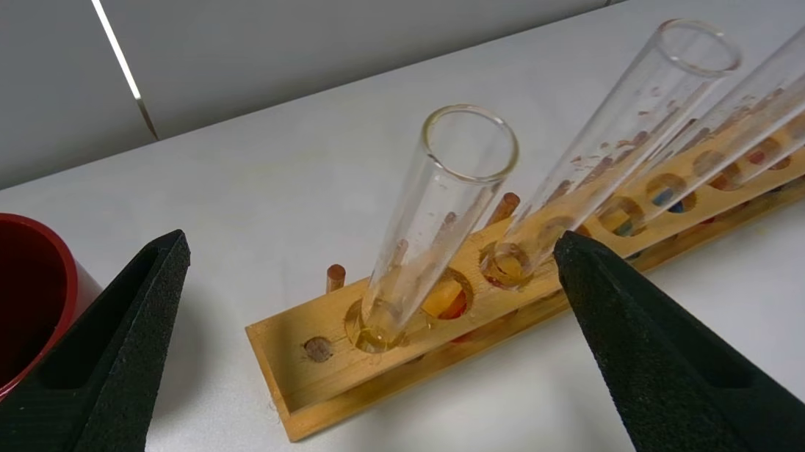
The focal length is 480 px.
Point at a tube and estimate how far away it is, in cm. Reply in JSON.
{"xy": [688, 56], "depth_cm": 10.5}
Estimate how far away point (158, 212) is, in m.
0.30
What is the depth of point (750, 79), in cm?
14.5
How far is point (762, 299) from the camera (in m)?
0.28
